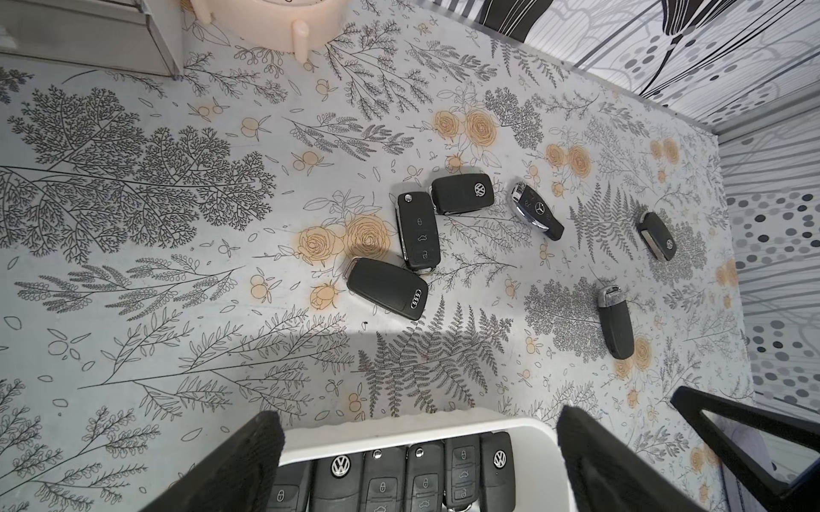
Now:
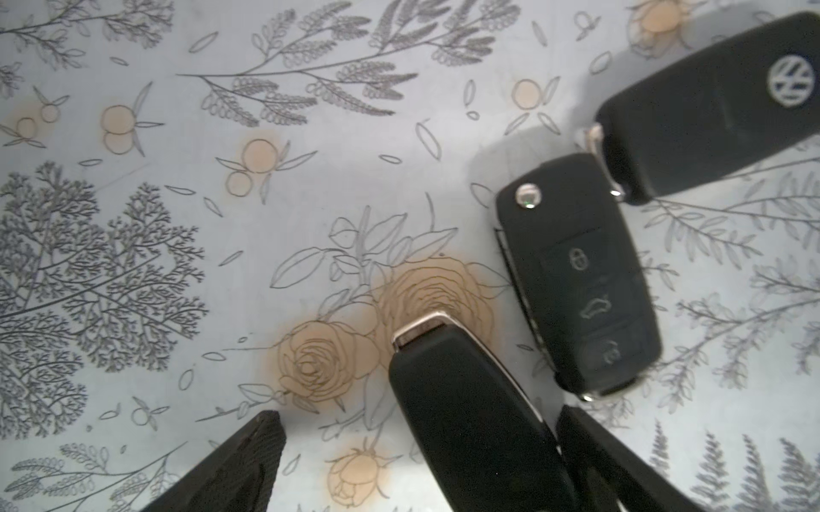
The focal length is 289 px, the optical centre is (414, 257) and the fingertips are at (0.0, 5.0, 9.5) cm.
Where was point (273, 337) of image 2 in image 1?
[299, 228]
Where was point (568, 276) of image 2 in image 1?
[415, 225]
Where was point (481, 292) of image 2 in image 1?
[386, 232]
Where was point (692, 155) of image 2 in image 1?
[454, 202]
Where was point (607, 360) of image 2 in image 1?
[423, 257]
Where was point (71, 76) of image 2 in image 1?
[233, 100]
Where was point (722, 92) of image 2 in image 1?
[463, 187]
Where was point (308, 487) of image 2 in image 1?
[300, 297]
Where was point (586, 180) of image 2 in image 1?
[426, 200]
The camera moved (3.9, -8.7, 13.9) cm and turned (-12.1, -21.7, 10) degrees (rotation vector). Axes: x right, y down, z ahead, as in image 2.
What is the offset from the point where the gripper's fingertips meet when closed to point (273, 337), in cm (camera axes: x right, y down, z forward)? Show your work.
Same point in image 1: (299, 228)
Lens distortion: small
Corrected for the turn = (299, 228) rotated by (12.1, 21.7, -10) degrees = (404, 179)
Disparity in y = 179 − 337 = -158 px
Pixels from centre = 179 − 257 = -78 px
Depth = (focal length × move down − pixels from centre × move ahead) / disparity = (289 × (-8.7) − (-78) × 13.9) / (-158) = (-2514.3 − (-1084.2)) / (-158) = -1430.1 / (-158) = 9.1 cm
Right of the camera ≈ -4.4 cm
Down from the camera ≈ 2.3 cm
Offset = (right, down, depth) − fingertips = (-4.4, 2.3, 9.1) − (0.0, 5.0, 9.5) = (-4.4, -2.7, -0.4) cm
Between the fingers? no
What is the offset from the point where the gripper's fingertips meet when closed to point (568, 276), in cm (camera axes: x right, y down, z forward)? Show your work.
Same point in image 1: (415, 225)
Lens distortion: small
Corrected for the turn = (415, 225) rotated by (12.1, 21.7, -10) degrees = (521, 145)
Disparity in y = 145 − 276 = -131 px
Pixels from centre = 145 − 257 = -112 px
Depth = (focal length × move down − pixels from centre × move ahead) / disparity = (289 × (-8.7) − (-112) × 13.9) / (-131) = (-2514.3 − (-1556.8)) / (-131) = -957.5 / (-131) = 7.3 cm
Right of the camera = (x − centre x) × depth / focal length = (568 − 414) × 7.3 / 289 = 3.9 cm
Down from the camera = (y − centre y) × depth / focal length = (276 − 257) × 7.3 / 289 = 0.5 cm
Offset = (right, down, depth) − fingertips = (3.9, 0.5, 7.3) − (0.0, 5.0, 9.5) = (3.9, -4.5, -2.2) cm
Between the fingers? no
